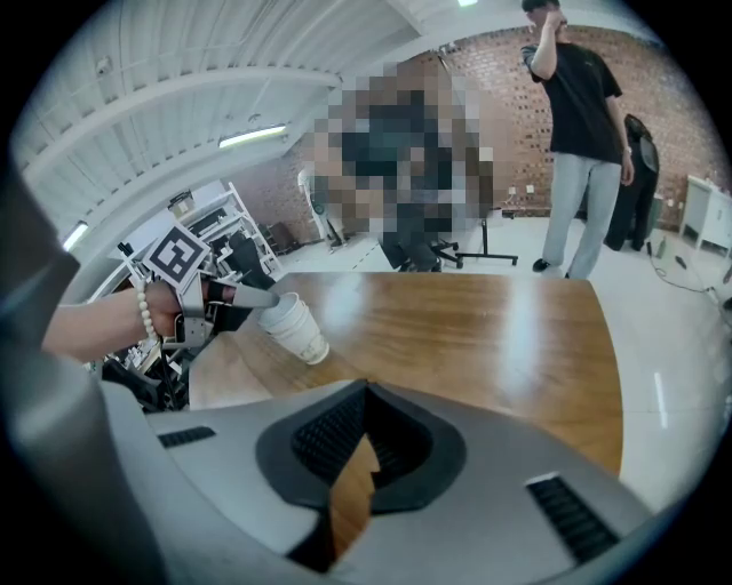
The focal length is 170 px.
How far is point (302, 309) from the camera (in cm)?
25.7
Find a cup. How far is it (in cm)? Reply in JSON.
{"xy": [297, 329], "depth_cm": 24.6}
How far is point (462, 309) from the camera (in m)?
0.263
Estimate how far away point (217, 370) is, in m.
0.383
